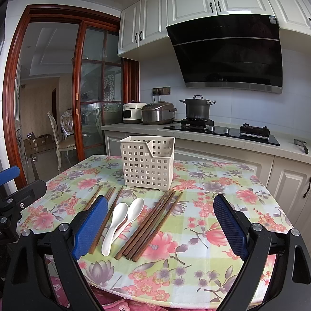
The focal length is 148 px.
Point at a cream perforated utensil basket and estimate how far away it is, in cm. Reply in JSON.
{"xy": [148, 163], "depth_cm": 41.0}
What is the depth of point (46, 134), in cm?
448.5
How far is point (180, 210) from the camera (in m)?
0.349
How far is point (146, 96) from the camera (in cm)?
174.4
